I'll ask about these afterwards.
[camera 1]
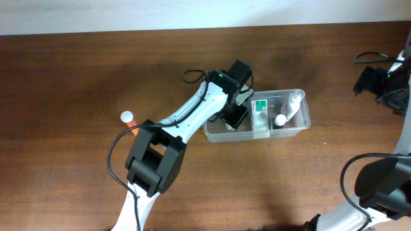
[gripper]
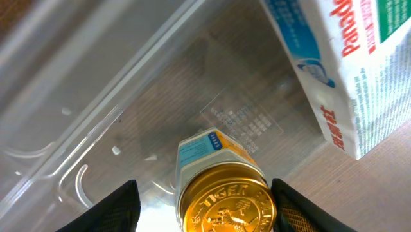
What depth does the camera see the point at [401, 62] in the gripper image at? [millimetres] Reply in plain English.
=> The point at [401, 62] in the gripper image lies at roughly 77 mm from the camera.
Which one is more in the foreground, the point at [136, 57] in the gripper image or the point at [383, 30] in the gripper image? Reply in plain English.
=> Of the point at [136, 57] in the gripper image and the point at [383, 30] in the gripper image, the one in front from the camera's view is the point at [383, 30] in the gripper image.
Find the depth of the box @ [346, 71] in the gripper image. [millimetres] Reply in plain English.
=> The box @ [346, 71] in the gripper image lies at roughly 70 mm from the camera.
